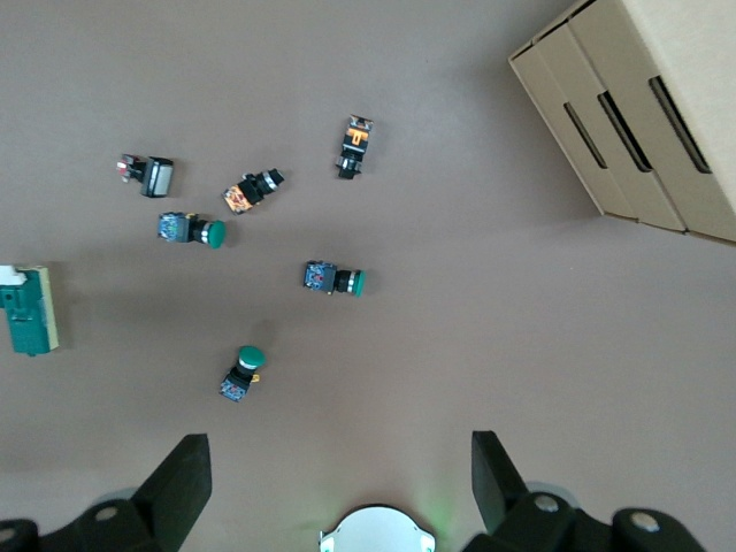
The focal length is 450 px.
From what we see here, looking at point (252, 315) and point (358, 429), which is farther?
point (358, 429)

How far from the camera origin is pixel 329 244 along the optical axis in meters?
0.607

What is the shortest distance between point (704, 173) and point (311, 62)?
433 mm

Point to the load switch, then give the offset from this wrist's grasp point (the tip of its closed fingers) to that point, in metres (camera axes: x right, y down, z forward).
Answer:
[30,311], offset (-0.449, -0.015, 0.432)

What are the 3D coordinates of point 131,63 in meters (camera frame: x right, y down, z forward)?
(-0.298, -0.267, 0.549)

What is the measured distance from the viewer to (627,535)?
0.092 metres

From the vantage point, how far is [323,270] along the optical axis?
589 mm

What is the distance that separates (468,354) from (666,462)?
1.231 feet

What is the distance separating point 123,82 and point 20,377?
1.516ft

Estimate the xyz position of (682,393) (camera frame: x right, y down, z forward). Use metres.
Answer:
(0.471, 0.175, 0.665)

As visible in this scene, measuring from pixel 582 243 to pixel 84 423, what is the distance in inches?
30.87

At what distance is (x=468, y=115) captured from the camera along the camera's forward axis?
1.852ft

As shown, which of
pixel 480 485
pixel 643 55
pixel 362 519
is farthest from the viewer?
pixel 362 519

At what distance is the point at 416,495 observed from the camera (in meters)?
0.713

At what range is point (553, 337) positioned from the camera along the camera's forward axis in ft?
2.107

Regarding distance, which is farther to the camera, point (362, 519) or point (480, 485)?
point (362, 519)

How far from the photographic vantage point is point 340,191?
0.589 m

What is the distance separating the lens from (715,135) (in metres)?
0.331
